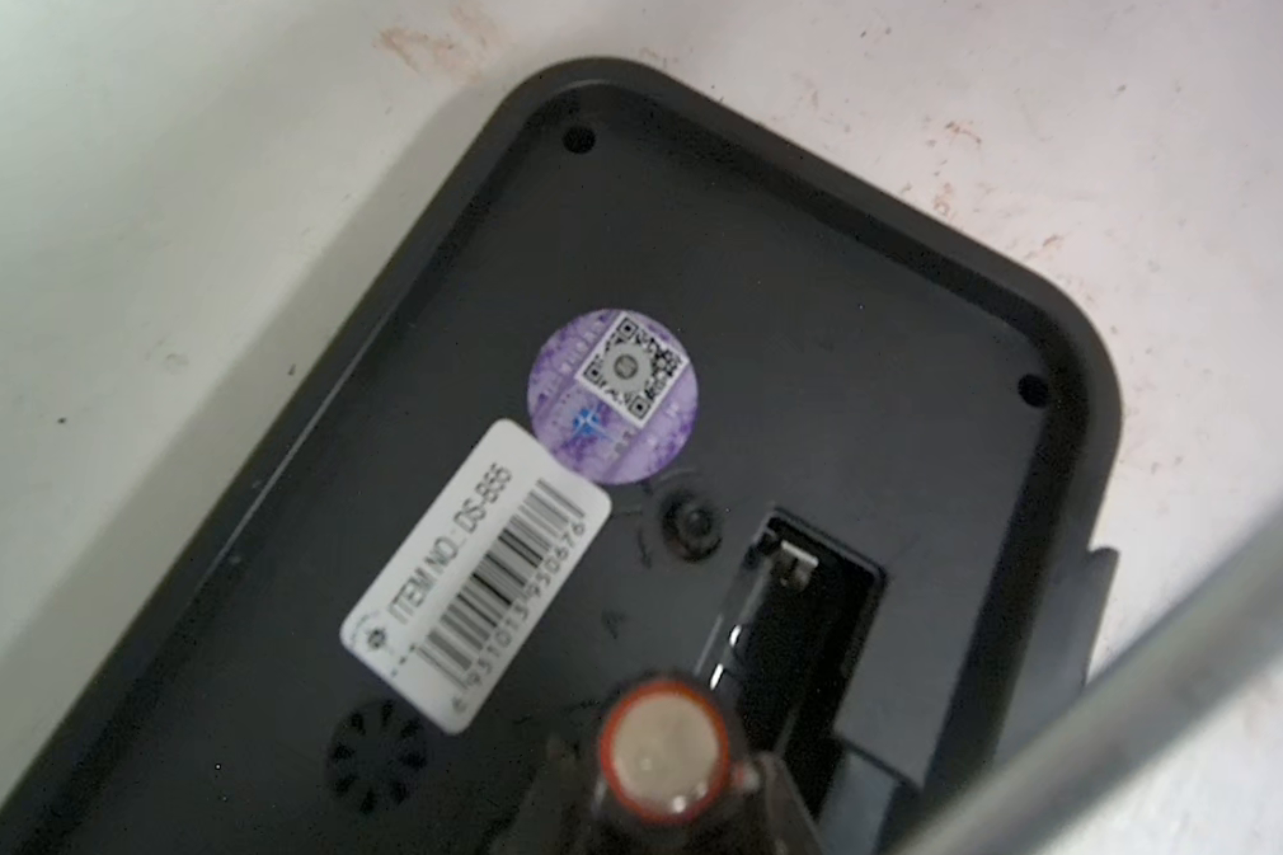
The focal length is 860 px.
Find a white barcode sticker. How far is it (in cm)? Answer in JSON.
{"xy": [449, 611], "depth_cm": 11.7}
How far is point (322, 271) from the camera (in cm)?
15.7
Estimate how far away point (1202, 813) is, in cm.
13.9
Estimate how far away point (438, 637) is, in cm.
11.5
